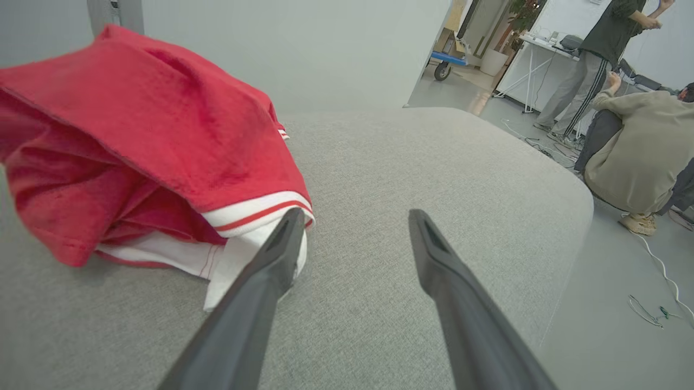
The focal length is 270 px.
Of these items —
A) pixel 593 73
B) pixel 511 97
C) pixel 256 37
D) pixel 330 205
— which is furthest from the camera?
pixel 511 97

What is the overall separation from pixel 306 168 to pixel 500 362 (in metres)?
0.294

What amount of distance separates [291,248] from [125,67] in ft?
0.436

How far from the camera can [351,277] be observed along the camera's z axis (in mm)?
231

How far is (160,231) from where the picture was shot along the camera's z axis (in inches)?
7.83

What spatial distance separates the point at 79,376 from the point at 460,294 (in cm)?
21.2

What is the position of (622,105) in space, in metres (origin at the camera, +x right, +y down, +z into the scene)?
(1.377, -0.446, 1.266)

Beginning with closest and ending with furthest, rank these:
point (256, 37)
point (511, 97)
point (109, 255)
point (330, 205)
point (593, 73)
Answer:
point (109, 255) < point (330, 205) < point (256, 37) < point (593, 73) < point (511, 97)

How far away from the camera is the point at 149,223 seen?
0.184 metres

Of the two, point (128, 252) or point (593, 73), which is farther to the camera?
point (593, 73)

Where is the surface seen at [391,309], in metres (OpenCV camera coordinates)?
(0.037, 0.095, 0.220)

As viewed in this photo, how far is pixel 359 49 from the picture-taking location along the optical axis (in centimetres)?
79.8

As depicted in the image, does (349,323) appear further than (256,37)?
No

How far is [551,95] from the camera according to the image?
2.556 m

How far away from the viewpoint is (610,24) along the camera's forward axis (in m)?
1.802

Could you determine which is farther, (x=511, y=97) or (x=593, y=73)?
(x=511, y=97)

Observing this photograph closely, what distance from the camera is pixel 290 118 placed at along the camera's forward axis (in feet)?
1.401

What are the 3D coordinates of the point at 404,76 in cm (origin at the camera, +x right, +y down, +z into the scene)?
(22.0, -45.1, 101.0)

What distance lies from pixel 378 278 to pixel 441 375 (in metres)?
0.085

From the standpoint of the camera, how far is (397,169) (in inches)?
15.19

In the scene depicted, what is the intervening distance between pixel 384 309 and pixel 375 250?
5.9 centimetres

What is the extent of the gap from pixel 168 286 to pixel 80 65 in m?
0.144

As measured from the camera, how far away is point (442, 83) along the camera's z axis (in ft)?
9.187
